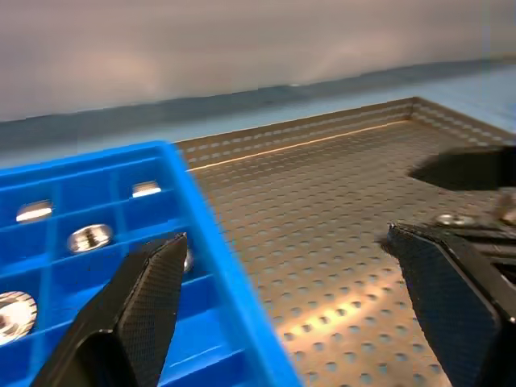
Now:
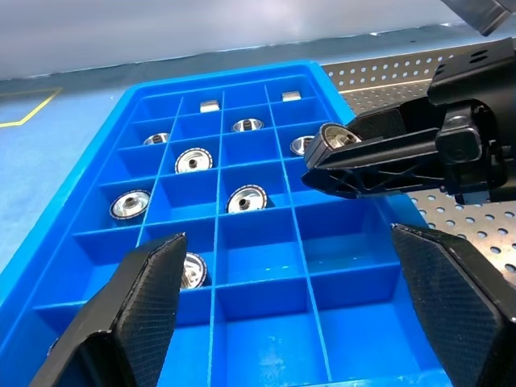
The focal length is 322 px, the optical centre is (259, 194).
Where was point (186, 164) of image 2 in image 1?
out of view
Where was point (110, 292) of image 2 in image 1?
on the gripper
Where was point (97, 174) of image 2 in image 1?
out of view
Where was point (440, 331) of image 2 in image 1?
on the gripper
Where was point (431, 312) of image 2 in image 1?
on the gripper
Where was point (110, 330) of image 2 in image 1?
on the gripper
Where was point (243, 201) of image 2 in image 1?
hidden
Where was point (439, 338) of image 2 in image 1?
on the gripper
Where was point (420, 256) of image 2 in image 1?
on the gripper
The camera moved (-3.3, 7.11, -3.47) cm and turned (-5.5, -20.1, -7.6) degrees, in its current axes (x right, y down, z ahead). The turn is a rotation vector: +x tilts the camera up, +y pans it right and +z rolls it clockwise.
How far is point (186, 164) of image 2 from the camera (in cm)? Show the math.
In image 1: out of view, so can't triangulate
Depth by eye ≈ 31.1 cm
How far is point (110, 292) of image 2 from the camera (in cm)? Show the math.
In image 1: it moves with the camera, so can't triangulate
Depth by eye ≈ 6.7 cm
